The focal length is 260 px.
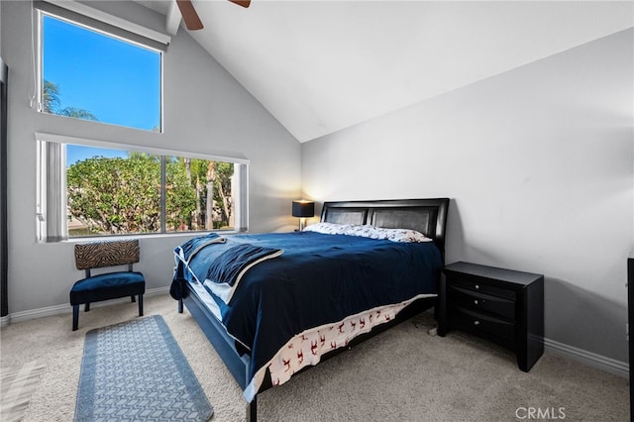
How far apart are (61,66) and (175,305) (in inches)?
129

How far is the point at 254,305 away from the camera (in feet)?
4.72

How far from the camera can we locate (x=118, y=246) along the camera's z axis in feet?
10.3

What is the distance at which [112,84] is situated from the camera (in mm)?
3545

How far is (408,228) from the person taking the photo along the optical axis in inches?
124

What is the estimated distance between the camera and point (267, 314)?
1409mm

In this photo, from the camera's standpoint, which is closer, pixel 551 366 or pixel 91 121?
pixel 551 366

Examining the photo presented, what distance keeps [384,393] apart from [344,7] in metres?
3.41

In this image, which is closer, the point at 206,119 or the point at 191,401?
the point at 191,401

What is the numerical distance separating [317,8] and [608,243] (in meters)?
3.38

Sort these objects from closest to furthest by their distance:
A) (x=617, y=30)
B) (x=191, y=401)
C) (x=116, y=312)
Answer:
(x=191, y=401) < (x=617, y=30) < (x=116, y=312)

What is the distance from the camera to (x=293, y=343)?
159 centimetres

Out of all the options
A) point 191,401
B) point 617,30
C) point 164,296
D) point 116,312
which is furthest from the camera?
point 164,296

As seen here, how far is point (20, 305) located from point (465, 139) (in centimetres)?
515

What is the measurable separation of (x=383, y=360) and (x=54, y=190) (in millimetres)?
3910

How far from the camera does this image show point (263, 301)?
142cm

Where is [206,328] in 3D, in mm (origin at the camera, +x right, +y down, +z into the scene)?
(-874, 929, 2033)

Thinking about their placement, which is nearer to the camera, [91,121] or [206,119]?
[91,121]

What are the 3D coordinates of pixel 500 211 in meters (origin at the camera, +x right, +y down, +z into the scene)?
(1.80, 0.00, 2.52)

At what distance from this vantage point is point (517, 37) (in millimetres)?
2211

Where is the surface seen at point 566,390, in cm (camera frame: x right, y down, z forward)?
(165, 119, 170)

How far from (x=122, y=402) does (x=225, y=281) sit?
3.18ft

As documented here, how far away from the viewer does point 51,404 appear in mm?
1578
